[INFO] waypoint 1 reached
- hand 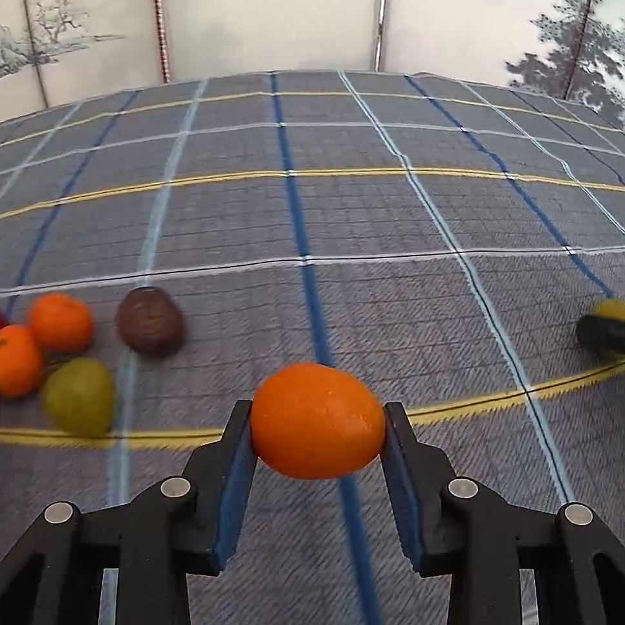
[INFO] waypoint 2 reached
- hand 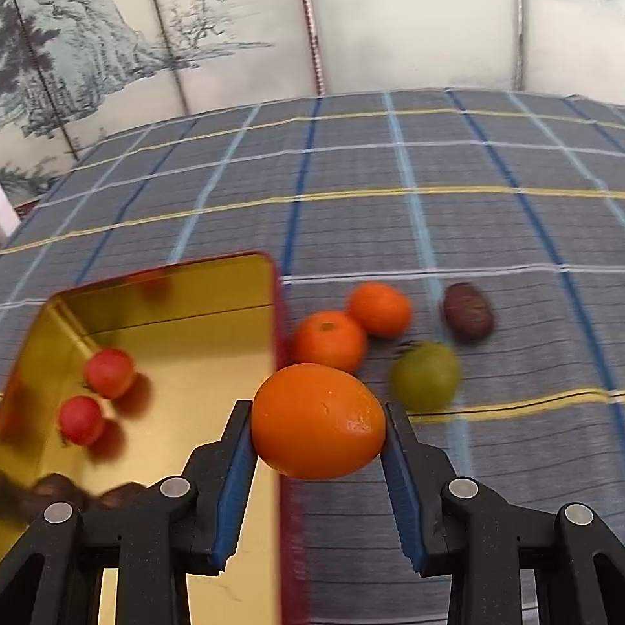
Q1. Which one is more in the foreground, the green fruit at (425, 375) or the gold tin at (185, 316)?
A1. the green fruit

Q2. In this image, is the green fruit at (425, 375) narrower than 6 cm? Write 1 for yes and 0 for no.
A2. 1

